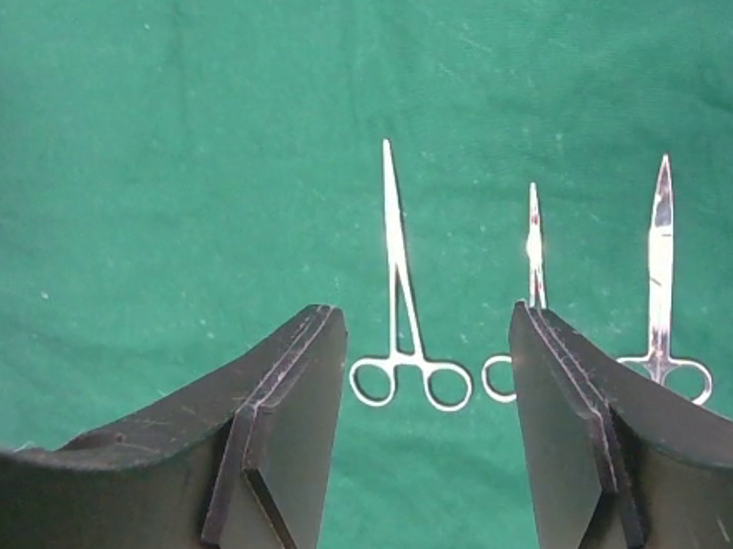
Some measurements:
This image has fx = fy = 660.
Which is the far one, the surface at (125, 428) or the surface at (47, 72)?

I'd go with the surface at (47, 72).

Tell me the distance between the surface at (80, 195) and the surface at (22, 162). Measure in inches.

~1.7 inches

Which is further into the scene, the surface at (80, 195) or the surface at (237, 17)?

The surface at (80, 195) is the more distant one.

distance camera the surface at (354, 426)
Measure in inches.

Looks like 16.2 inches.

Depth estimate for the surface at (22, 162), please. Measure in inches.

Around 16.5 inches.

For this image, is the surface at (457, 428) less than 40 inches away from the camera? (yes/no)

yes

